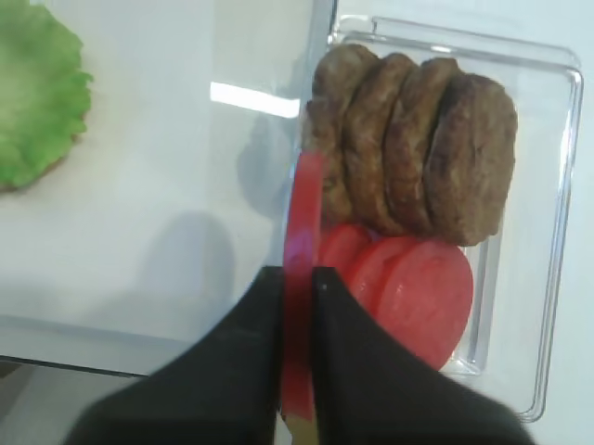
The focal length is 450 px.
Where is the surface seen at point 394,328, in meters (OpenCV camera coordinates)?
(0.050, 0.063, 0.238)

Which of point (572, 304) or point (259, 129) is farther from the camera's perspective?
point (572, 304)

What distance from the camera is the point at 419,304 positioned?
0.250 meters

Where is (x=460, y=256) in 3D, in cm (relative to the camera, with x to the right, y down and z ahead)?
(9.5, 2.8, 26.9)

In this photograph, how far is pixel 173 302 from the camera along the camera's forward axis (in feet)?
0.876

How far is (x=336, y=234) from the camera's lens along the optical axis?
8.82 inches

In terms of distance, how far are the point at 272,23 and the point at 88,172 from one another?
0.452 feet

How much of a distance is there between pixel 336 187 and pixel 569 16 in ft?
0.685

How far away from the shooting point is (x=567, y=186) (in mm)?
295

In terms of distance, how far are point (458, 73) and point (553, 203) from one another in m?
0.126

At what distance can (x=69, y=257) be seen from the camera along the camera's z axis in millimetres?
260

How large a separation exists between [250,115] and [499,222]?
161 millimetres

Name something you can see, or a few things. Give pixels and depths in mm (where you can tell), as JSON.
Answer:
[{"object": "round red slice", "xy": [303, 213], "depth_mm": 117}, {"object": "clear box", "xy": [557, 233]}]

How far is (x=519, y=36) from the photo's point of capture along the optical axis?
0.947 feet

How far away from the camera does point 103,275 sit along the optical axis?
263 mm

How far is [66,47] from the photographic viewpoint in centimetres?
23.6

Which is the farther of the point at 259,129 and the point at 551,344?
the point at 551,344

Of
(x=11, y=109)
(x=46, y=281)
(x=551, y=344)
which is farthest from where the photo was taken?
(x=551, y=344)
